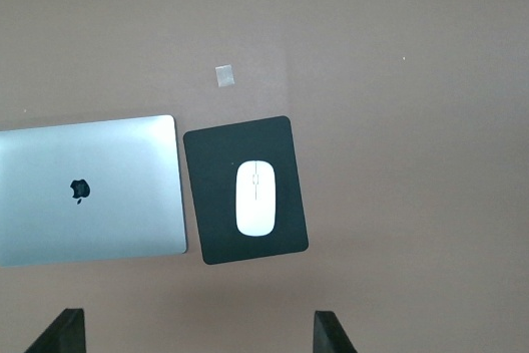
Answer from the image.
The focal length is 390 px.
what in-plane offset gets the end effector aligned with the mouse in the wrist cam view
Answer in cm. Leave out the unit. Positive means right and down.

5.6, -2.4

